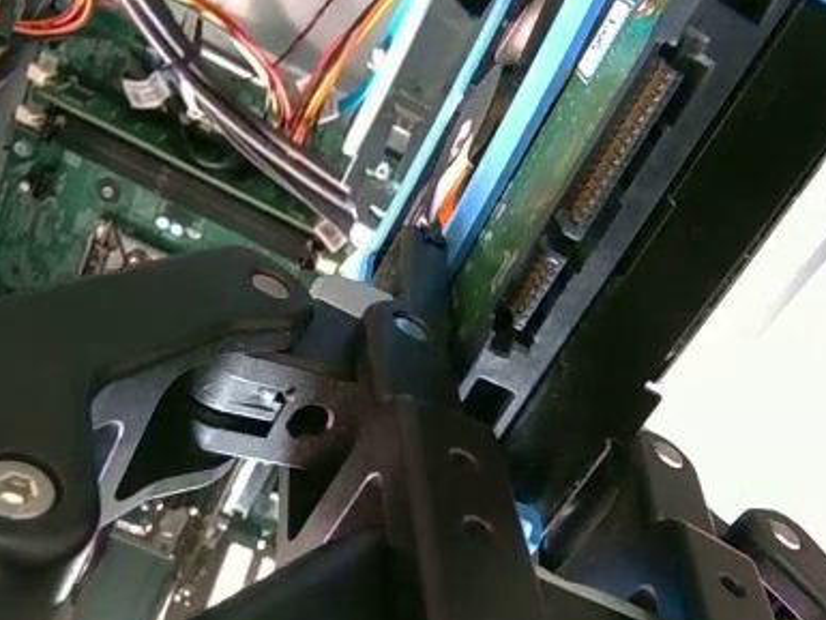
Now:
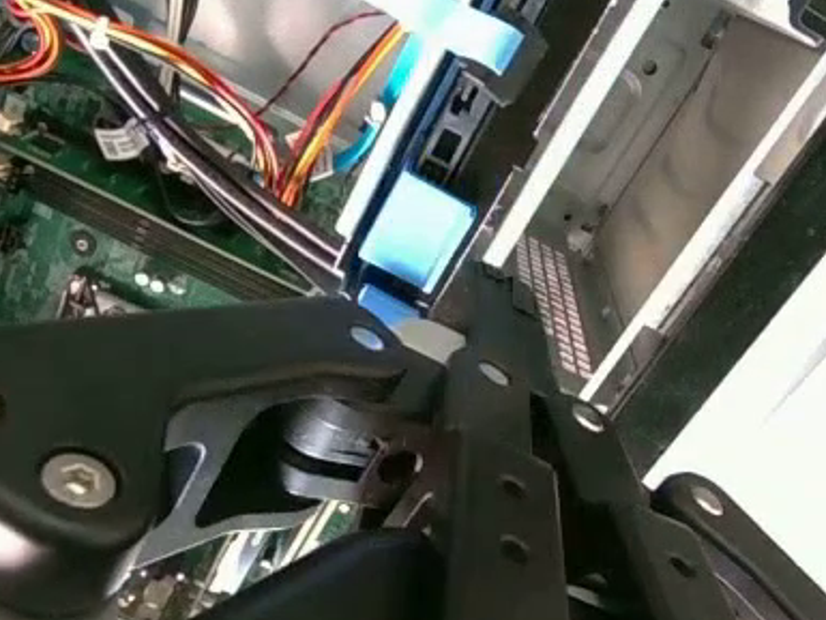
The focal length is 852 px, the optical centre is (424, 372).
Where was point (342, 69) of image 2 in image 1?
[346, 23]
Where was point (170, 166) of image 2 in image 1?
[190, 114]
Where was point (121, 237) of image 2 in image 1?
[144, 183]
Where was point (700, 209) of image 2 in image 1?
hidden
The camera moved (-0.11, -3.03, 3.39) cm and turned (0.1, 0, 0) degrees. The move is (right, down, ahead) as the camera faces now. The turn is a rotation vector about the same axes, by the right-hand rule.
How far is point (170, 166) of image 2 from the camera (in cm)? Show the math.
Same point in image 1: (190, 114)
Lens distortion: small
With the camera's turn undone = (190, 114) rotated by (-0.1, 0, 0) degrees = (190, 116)
Shift in y = 116 - 166 = -50 px
Pixels from centre = 116 - 372 = -256 px
Depth = (focal length × move down - pixels from centre × move ahead) / shift = (852 × (-3.03) - (-256) × 3.39) / (-50) = (-2581.56 - (-867.84)) / (-50) = -1713.72 / (-50) = 34.3 cm
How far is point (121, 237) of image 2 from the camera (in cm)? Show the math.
Same point in image 1: (144, 183)
Lens distortion: small
With the camera's turn undone = (144, 183) rotated by (-0.1, 0, 0) degrees = (144, 185)
Shift in y = 185 - 237 = -52 px
Pixels from centre = 185 - 372 = -187 px
Depth = (focal length × move down - pixels from centre × move ahead) / shift = (852 × (-3.03) - (-187) × 3.39) / (-52) = (-2581.56 - (-633.93)) / (-52) = -1947.63 / (-52) = 37.5 cm
